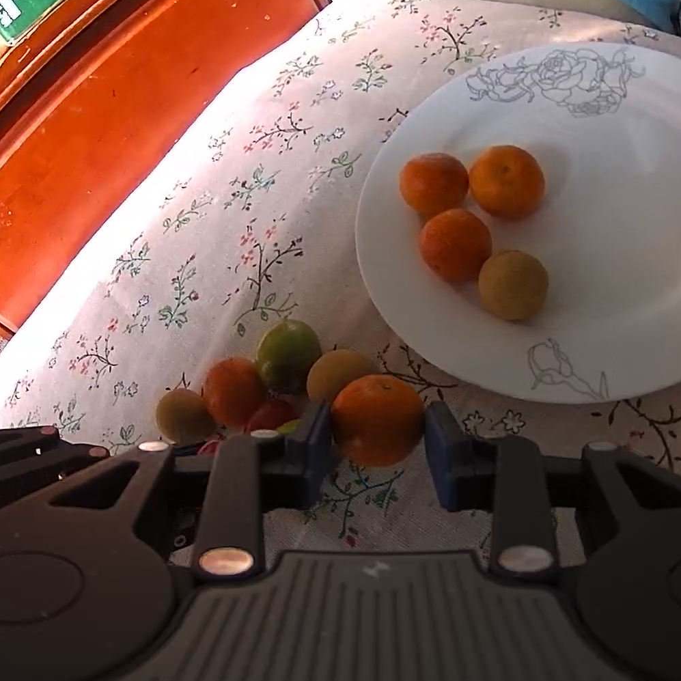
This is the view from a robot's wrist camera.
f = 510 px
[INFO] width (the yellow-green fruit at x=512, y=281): 0.026 meters.
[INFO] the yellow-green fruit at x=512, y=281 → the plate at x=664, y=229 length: 0.073 meters.
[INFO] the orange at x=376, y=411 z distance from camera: 0.132 meters.
